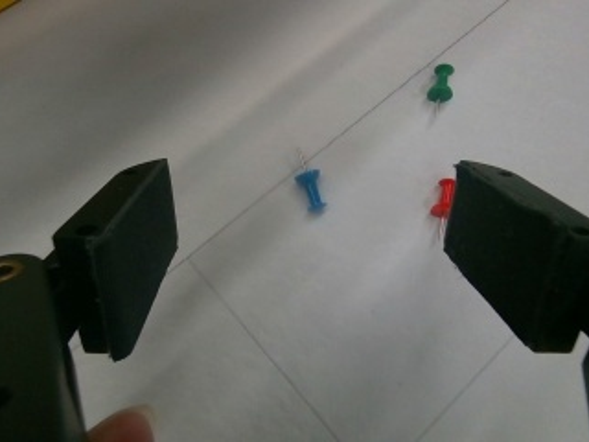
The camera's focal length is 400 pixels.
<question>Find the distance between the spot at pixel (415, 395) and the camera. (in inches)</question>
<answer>5.1 in</answer>
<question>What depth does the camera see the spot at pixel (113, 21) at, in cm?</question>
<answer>15.2 cm</answer>
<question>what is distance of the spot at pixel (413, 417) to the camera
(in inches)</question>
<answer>5.1 in</answer>
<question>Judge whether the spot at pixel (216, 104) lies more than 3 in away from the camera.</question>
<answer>yes</answer>
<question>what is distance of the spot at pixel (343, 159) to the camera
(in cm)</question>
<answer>14.7 cm</answer>
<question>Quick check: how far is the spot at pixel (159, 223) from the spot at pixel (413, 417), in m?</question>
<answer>0.100 m</answer>
